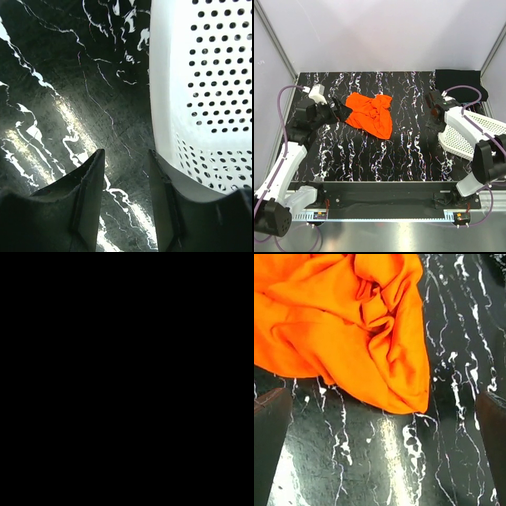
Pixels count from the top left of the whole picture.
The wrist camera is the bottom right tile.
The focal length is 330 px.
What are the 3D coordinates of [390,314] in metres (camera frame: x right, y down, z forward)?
(0.013, -0.080, 0.390)

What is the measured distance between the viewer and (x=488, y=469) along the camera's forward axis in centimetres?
48.3

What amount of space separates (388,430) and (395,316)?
0.468 ft

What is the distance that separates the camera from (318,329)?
32.4 cm

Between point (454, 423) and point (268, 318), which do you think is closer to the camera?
point (268, 318)

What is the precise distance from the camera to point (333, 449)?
0.376m

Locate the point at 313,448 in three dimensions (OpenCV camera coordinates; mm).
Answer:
(-73, 75, 366)

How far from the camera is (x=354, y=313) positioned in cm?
34.9

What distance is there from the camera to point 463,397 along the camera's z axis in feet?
1.597

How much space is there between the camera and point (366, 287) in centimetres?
37.8

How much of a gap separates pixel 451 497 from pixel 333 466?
17.5cm

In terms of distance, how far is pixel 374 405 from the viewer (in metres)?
0.391

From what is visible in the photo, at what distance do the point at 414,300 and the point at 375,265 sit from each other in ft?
0.200

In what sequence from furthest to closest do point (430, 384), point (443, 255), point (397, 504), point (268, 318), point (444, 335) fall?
1. point (443, 255)
2. point (444, 335)
3. point (430, 384)
4. point (397, 504)
5. point (268, 318)

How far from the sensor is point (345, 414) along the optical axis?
391 mm

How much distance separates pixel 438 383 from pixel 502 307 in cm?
21.9

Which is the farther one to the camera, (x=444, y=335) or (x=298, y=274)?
(x=444, y=335)
